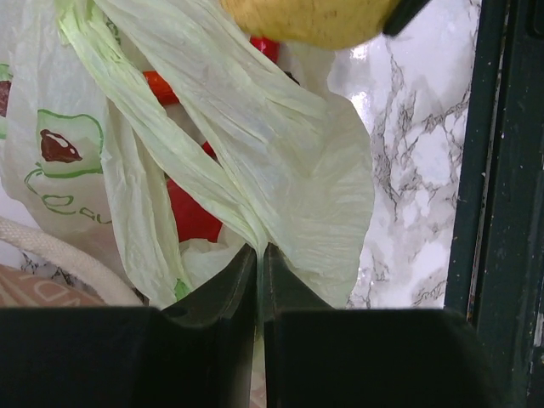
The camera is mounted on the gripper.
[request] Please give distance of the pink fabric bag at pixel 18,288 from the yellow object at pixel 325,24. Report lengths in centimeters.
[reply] 23.5cm
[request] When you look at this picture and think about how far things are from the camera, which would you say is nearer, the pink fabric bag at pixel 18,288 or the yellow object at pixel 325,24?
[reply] the yellow object
